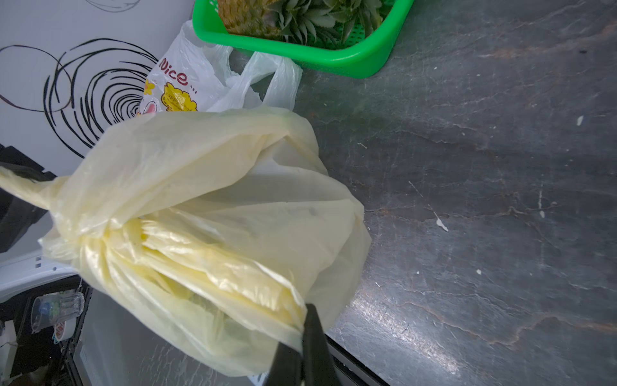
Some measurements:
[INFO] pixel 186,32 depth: 44.6 cm
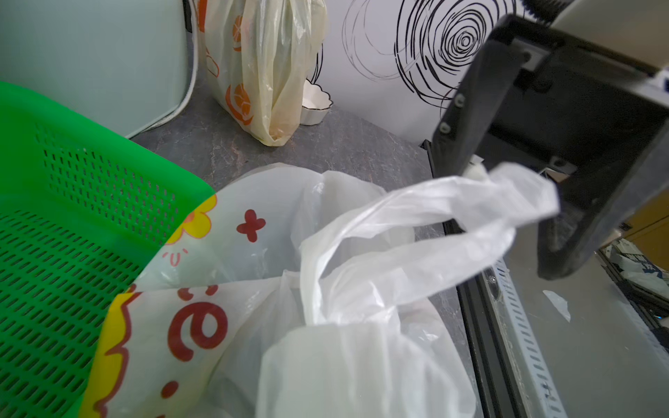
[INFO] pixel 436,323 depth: 9.0 cm
